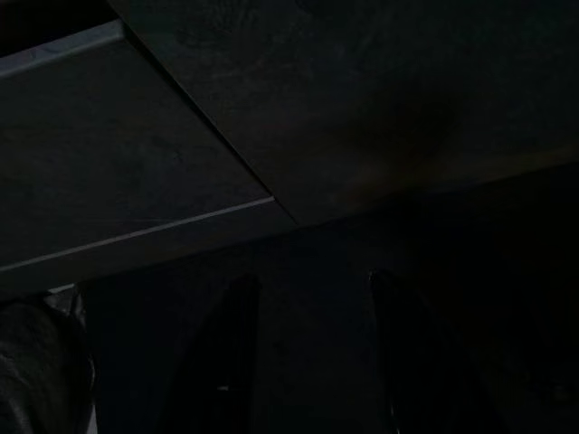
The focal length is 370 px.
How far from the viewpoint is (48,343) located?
65.0 cm

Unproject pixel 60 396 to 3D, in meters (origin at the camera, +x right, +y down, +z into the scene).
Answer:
(-0.406, 0.312, 0.631)

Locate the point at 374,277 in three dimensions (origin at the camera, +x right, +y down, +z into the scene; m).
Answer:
(0.023, 0.017, 0.102)

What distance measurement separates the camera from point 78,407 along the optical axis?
665 mm

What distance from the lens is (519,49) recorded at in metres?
0.169

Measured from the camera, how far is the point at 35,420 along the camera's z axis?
1.928 feet

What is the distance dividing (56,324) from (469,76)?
0.782 m

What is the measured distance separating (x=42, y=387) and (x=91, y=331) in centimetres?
11.5

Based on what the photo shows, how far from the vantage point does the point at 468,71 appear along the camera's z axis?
178 millimetres

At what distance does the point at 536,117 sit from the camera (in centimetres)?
25.2

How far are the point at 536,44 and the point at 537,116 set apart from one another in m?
0.099

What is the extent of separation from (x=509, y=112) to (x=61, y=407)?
77.9cm

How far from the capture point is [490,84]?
195 millimetres

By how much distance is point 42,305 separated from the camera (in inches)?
27.24

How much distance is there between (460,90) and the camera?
7.68 inches

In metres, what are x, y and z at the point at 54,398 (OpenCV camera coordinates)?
(-0.409, 0.310, 0.622)

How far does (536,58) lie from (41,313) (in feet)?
2.665
